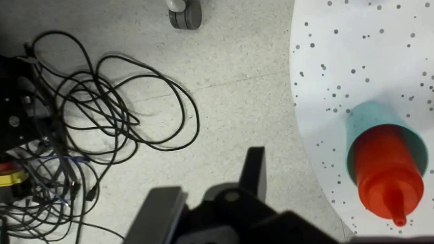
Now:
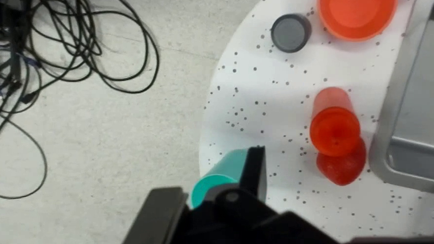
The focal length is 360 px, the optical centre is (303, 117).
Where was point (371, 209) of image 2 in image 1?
out of view
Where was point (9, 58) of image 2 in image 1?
[58, 164]
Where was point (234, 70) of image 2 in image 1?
[312, 44]
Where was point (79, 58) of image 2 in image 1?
[121, 136]
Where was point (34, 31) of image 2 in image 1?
[69, 129]
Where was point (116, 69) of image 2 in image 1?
[159, 132]
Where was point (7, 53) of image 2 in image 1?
[55, 161]
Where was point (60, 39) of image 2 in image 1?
[96, 125]
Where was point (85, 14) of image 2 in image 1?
[108, 92]
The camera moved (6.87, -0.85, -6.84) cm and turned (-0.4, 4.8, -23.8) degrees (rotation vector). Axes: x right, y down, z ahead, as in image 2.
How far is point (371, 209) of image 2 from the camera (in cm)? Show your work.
In image 1: out of view, so can't triangulate
Depth by eye ≈ 35.2 cm
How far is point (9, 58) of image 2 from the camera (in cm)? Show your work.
In image 1: (58, 164)
Lens distortion: small
Corrected for the turn = (58, 164) rotated by (0.4, -4.8, 23.8) degrees = (14, 49)
Parallax in y = 49 - 58 = -9 px, too small to triangulate
Depth by eye ≈ 92.7 cm
